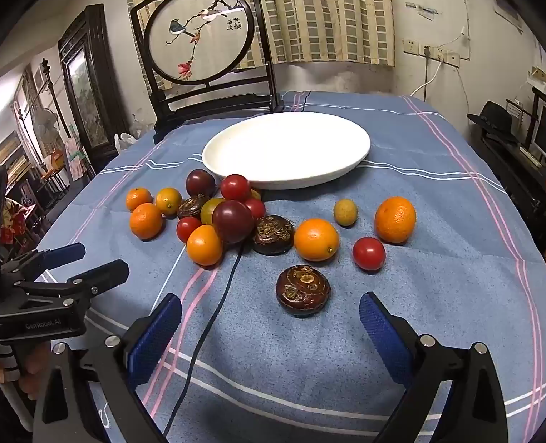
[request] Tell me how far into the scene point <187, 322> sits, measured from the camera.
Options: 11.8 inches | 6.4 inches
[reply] 6.4 inches
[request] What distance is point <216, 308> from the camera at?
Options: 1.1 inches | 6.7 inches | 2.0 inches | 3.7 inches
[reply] 6.7 inches
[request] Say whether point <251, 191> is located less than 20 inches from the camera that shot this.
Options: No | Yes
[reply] Yes
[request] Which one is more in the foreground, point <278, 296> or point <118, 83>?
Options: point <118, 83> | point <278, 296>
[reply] point <278, 296>
